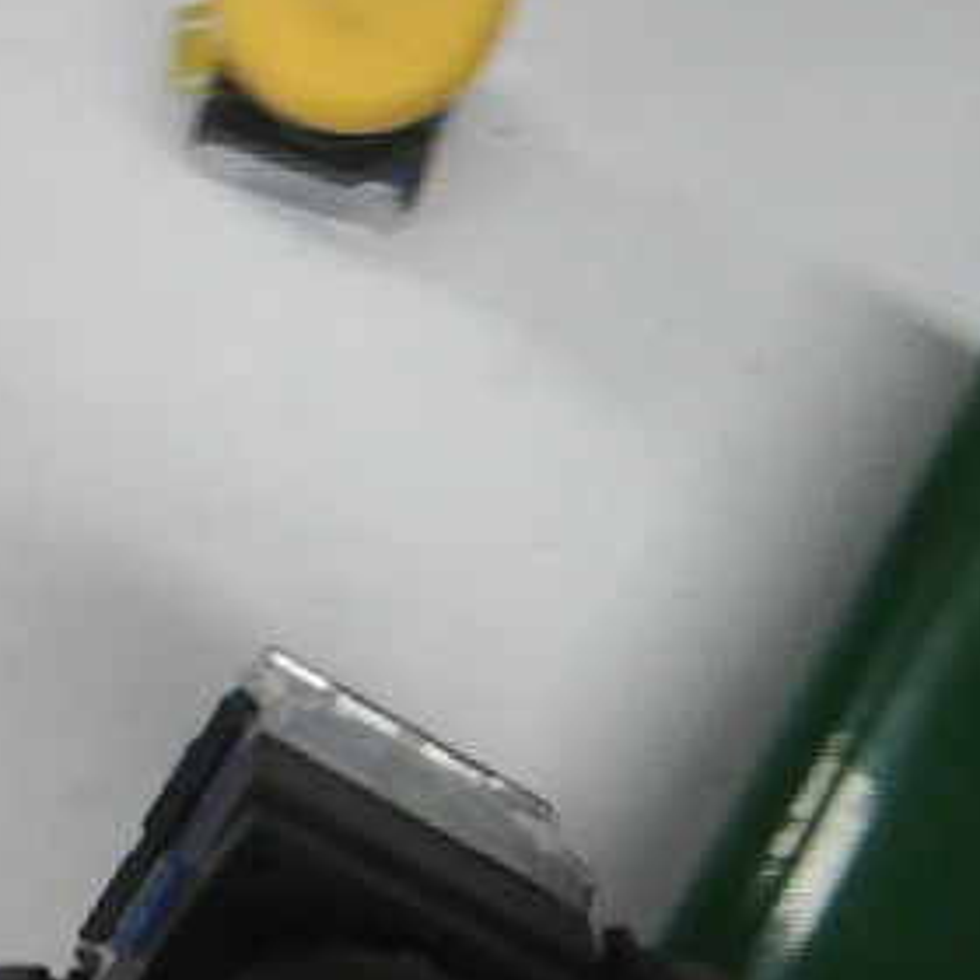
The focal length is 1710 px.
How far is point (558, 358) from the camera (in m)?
0.29
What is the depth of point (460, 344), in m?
0.29
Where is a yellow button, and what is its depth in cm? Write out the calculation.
Location: (362, 29)
Endpoints: (225, 29), (498, 29)
Size in pixels = 498 − 225 = 273 px
Physical size ≈ 3.4 cm
Depth = focal length × physical size ÷ size in pixels = 1710 × 3.4 ÷ 273 = 21.3 cm
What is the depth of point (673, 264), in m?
0.29
